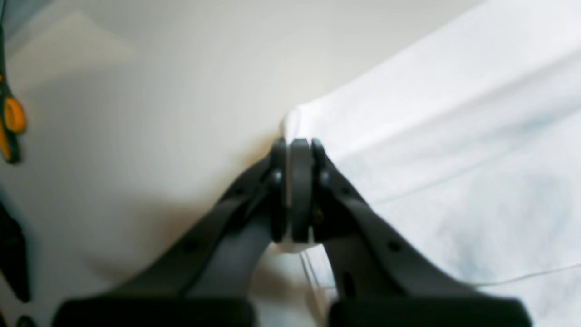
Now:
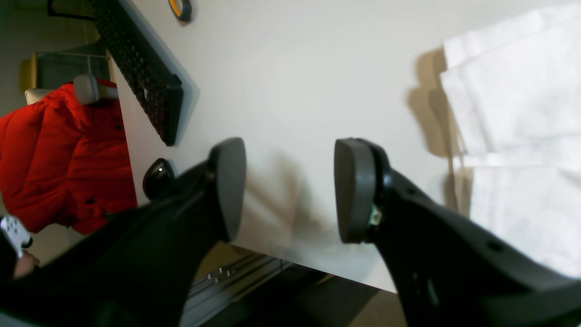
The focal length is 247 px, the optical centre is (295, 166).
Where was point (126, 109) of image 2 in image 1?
out of view
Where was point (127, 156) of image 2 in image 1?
out of view
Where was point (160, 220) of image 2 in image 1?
on the gripper
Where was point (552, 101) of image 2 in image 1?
hidden
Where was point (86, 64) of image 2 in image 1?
out of view
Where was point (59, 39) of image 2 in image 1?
out of view
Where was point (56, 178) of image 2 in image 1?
out of view
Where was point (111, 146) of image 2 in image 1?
out of view
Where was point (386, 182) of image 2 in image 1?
on the gripper
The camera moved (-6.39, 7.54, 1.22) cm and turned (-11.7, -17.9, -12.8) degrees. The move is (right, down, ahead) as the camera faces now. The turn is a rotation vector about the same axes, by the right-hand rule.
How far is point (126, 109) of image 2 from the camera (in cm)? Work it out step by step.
Match in image 1: out of view, so can't triangulate
Depth by eye: about 57.6 cm
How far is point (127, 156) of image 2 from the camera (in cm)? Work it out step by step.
Match in image 1: out of view, so can't triangulate
Depth by eye: about 98.1 cm
